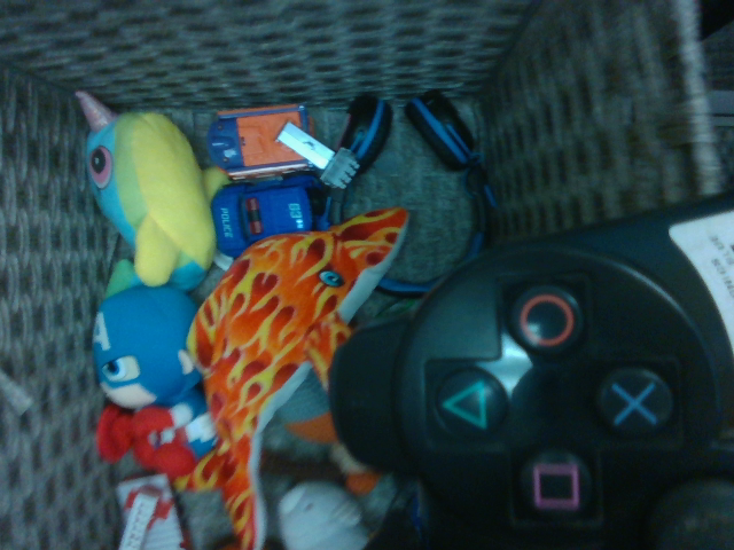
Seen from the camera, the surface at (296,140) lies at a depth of 32.0 centimeters.
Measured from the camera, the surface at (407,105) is 32.8 centimeters away.
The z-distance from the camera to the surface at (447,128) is 32.3 centimeters.
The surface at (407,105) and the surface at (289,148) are 5.9 centimeters apart.
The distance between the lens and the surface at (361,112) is 32.1 centimeters.
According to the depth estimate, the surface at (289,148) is 32.1 centimeters from the camera.
